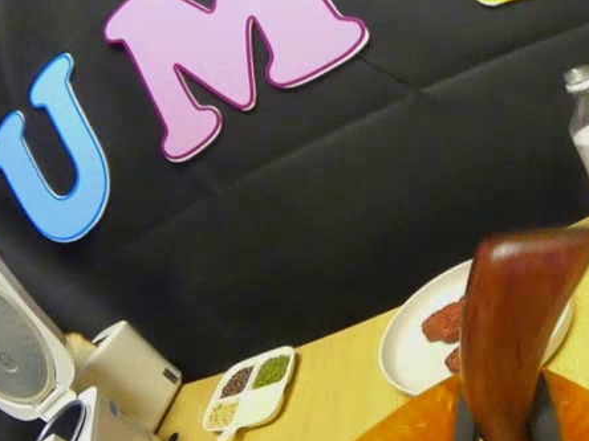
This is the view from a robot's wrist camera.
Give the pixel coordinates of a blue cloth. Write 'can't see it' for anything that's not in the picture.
can't see it
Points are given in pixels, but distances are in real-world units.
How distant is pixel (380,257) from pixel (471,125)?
about 25.4 cm
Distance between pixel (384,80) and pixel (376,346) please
about 38.1 cm
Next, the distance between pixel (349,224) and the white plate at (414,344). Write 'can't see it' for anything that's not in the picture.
about 24.7 cm
